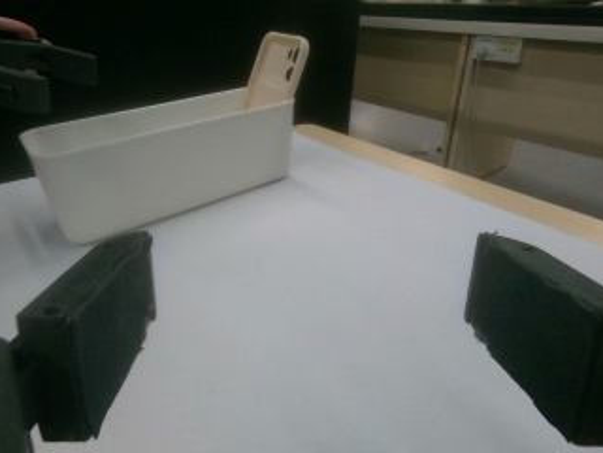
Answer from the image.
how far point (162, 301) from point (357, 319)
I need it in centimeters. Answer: approx. 15.0 cm
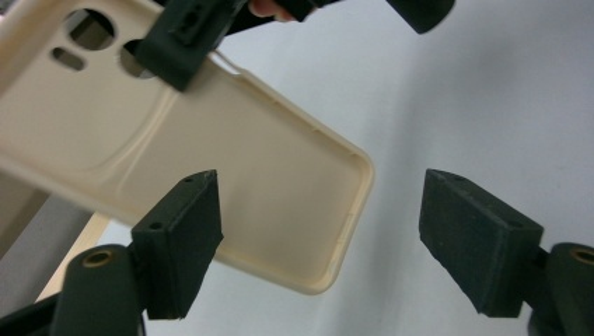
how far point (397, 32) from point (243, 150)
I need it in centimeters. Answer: approx. 28.6 cm
